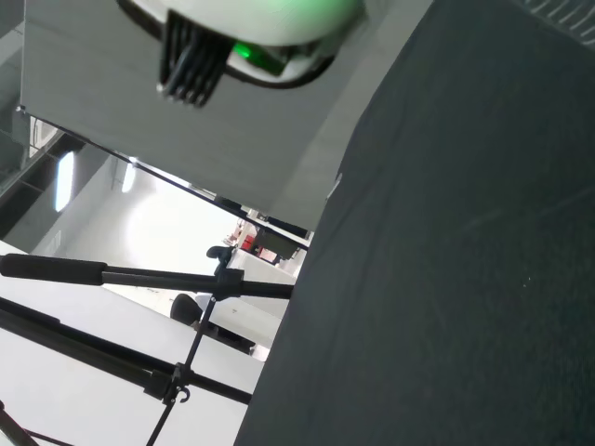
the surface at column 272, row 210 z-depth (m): 2.3
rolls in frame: False
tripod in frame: True
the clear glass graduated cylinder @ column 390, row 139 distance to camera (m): Not in the image
